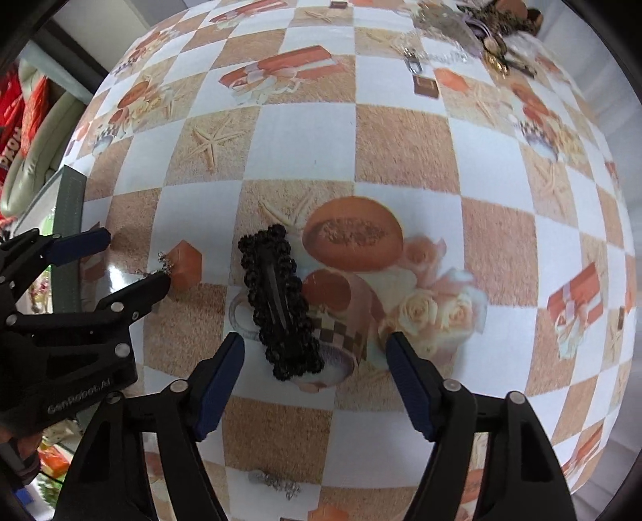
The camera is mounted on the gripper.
(1) what depth is the spot at pixel (347, 415) at
(in centimeters) Leave out the unit.
Solution: 12.2
(2) I want to know how far the spot at pixel (225, 313) is from the camera. (in centimeters) Leave out the unit.
Solution: 13.5
(3) What's the range from the camera to the spot at pixel (508, 342) in centimeters? Leave out the unit.
Solution: 11.6
(4) Can you tell how far the spot at pixel (233, 213) is from the camera in centimeters? Leave out the unit.
Solution: 14.0
(5) the depth at the spot at pixel (355, 322) in centimeters? Leave out the unit.
Solution: 12.7
